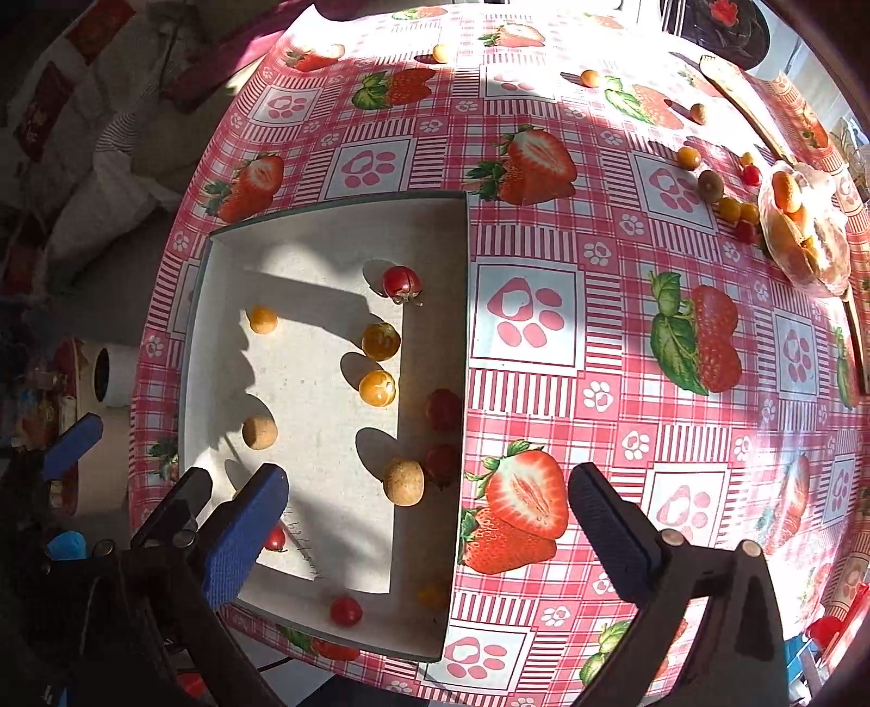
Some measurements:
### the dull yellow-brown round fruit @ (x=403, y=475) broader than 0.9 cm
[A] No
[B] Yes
B

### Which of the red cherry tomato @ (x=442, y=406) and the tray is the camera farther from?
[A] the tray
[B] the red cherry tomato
A

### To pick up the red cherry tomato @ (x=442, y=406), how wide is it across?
2.1 cm.

